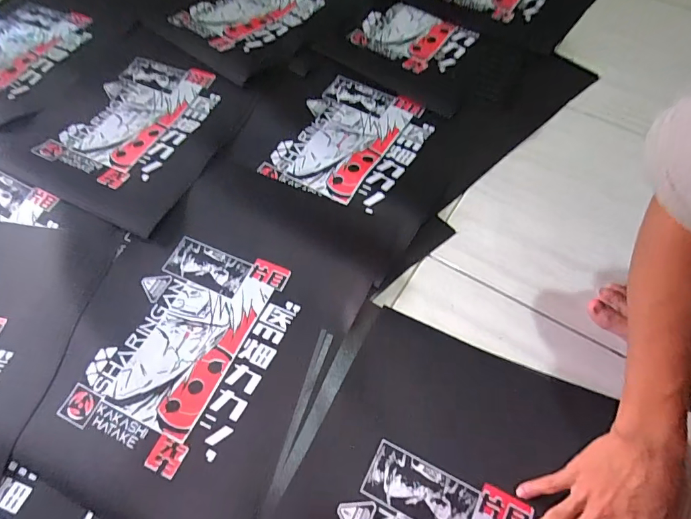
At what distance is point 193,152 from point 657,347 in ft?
2.28

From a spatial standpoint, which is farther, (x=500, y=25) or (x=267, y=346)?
(x=500, y=25)

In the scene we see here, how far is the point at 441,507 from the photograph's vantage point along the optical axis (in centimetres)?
45.2

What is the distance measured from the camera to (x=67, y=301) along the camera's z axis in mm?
574

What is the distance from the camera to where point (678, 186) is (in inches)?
12.62

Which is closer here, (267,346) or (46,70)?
(267,346)

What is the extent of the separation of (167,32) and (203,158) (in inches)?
13.85

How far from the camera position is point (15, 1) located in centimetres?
94.7

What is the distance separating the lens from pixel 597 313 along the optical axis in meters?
0.56

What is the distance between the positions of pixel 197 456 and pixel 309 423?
0.450 feet

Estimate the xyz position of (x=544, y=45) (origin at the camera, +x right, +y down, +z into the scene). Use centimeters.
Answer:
(39.1, -42.0, 84.7)

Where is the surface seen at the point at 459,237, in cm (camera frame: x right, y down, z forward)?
(17.1, -3.2, 62.9)

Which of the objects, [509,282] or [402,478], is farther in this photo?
[509,282]

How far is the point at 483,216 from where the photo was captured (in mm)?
650

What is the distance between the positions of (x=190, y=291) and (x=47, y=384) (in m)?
0.21

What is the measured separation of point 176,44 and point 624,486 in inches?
39.37

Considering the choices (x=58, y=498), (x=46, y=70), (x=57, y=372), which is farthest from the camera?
(x=46, y=70)

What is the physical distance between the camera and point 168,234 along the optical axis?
632mm

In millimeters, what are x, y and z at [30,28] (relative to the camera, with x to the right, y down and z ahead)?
(-696, -508, 911)

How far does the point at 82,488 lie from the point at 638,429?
23.54 inches

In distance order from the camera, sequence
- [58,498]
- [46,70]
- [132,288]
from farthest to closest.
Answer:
[46,70], [132,288], [58,498]

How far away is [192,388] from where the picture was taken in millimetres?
515

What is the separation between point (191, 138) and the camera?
28.70 inches
